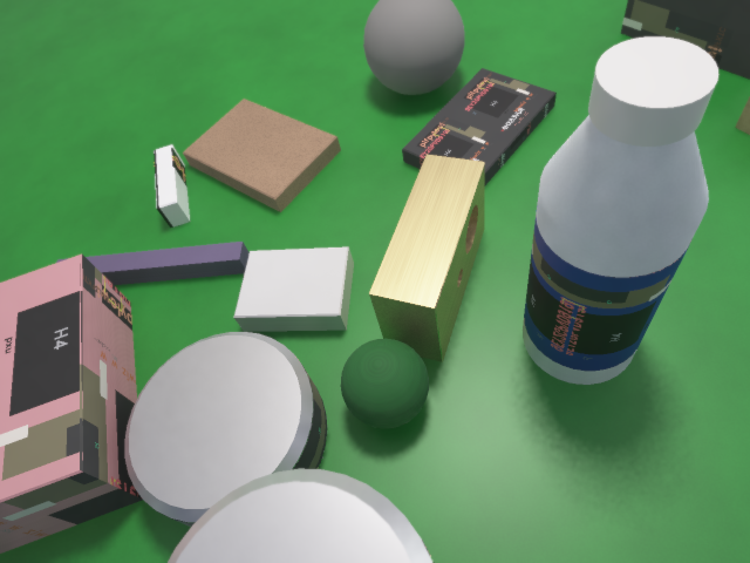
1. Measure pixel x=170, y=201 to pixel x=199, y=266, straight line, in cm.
5.2 centimetres
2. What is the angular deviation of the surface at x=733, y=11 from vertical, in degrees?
0 degrees
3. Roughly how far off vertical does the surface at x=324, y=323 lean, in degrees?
0 degrees
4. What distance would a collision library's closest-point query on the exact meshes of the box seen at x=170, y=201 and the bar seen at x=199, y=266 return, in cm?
2.8 centimetres
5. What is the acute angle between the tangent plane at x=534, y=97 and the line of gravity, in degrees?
90 degrees
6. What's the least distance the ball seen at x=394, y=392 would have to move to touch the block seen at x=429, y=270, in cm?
0.6 centimetres
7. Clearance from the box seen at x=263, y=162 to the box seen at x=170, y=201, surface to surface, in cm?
0.4 centimetres
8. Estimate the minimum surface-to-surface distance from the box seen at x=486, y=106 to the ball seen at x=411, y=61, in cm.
1.1 centimetres
